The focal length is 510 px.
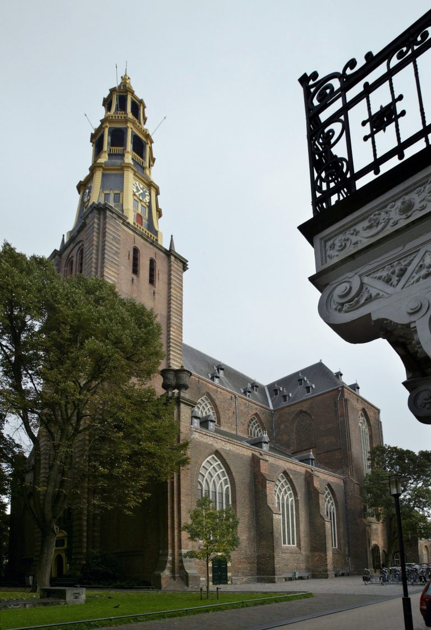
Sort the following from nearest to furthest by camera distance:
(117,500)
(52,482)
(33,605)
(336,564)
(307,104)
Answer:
(307,104) → (33,605) → (52,482) → (117,500) → (336,564)

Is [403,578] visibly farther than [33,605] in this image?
No

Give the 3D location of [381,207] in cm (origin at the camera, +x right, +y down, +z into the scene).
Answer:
(113, -73, 346)

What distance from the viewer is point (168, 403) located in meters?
24.5

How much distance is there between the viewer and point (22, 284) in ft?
62.8

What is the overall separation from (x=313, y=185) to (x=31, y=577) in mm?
28370

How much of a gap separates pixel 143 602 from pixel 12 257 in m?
13.4

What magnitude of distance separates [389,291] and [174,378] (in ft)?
75.4

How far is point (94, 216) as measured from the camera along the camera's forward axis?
112 ft

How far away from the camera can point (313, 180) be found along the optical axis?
13.8 feet

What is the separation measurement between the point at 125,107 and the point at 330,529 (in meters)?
38.3

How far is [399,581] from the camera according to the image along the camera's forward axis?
2694cm

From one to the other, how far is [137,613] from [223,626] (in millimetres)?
2313

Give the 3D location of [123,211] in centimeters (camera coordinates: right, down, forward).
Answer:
(-684, -772, 3791)

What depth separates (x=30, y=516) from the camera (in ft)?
102

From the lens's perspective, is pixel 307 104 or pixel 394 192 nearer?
pixel 394 192

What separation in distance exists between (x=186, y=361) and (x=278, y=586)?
64.1 feet

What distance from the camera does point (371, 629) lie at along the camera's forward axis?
33.5 feet

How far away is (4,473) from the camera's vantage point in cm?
1898

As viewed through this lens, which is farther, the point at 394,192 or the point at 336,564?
the point at 336,564

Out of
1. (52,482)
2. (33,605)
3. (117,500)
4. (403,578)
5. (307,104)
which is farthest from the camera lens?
(117,500)

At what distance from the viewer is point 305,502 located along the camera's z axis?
3522 centimetres

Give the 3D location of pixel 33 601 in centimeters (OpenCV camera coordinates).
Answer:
(-518, 815, 1450)
